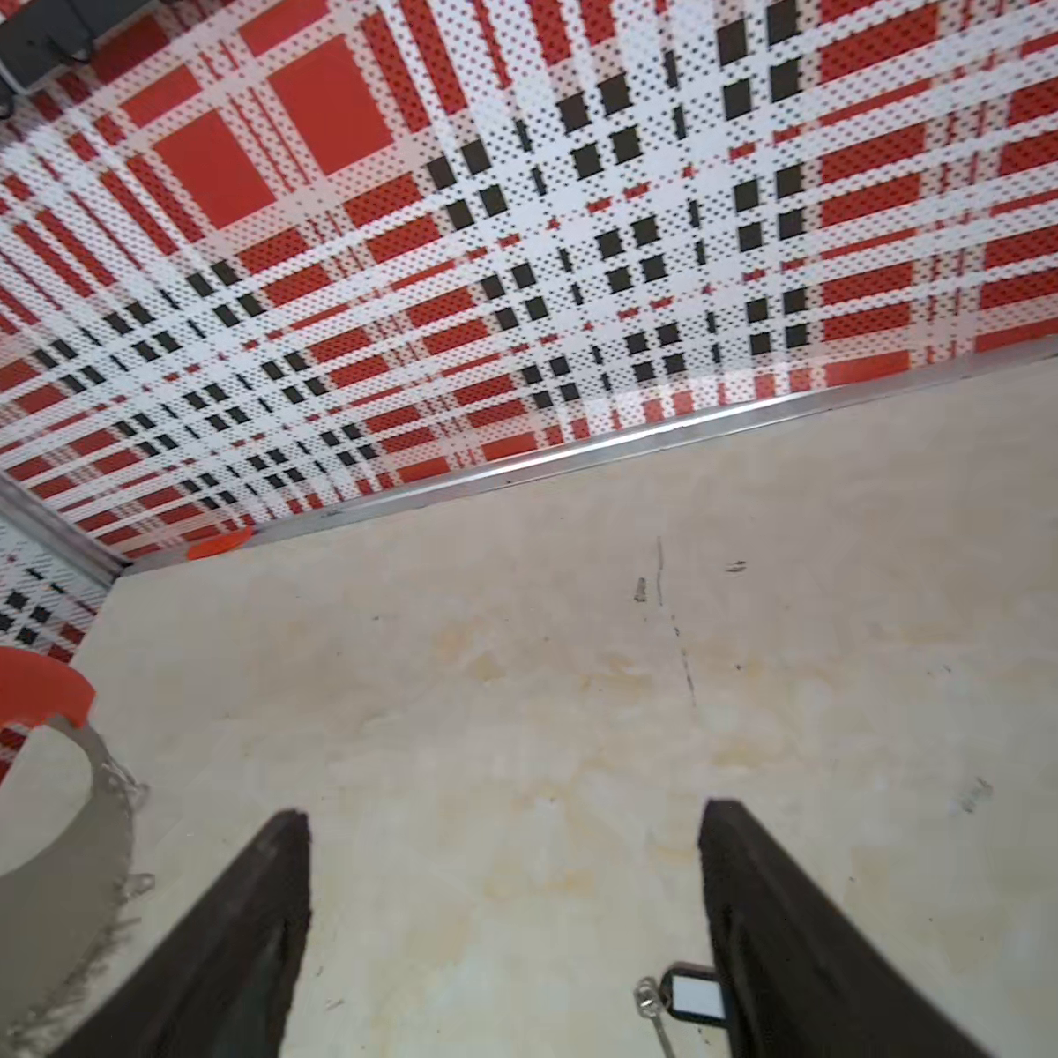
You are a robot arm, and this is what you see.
<question>Would you need to subtract from the red segment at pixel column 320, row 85's x-coordinate to reach the centre's x?</question>
<answer>no</answer>
<question>In the camera image, which way does the gripper travel when it goes straight from the small silver key at pixel column 649, row 1004 over to the red segment: left or right?</question>
<answer>left</answer>
<question>If the photo were rotated 90 degrees clockwise, which would be further right: the small silver key at pixel column 649, row 1004 or the red segment?</question>
<answer>the red segment</answer>
